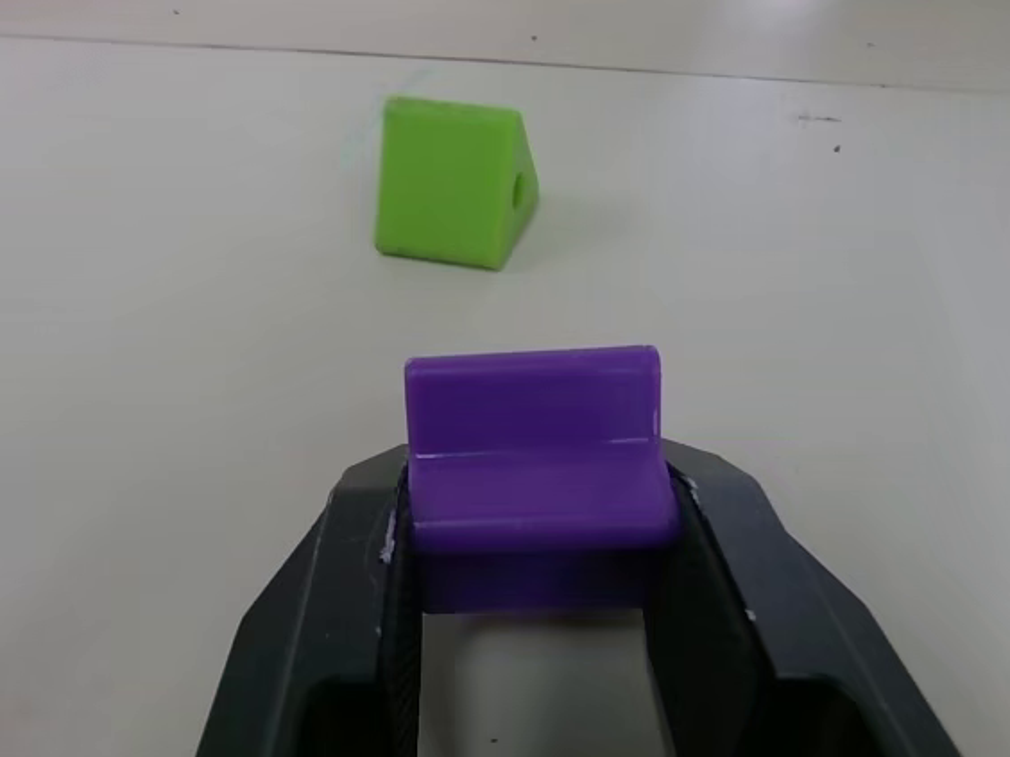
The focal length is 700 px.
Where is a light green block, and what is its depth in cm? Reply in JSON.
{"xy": [450, 204], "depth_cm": 14.2}
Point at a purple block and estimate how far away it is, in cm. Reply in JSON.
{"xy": [536, 462], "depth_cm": 8.1}
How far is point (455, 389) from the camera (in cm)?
8.1
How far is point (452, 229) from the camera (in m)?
0.144
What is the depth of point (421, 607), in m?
0.082
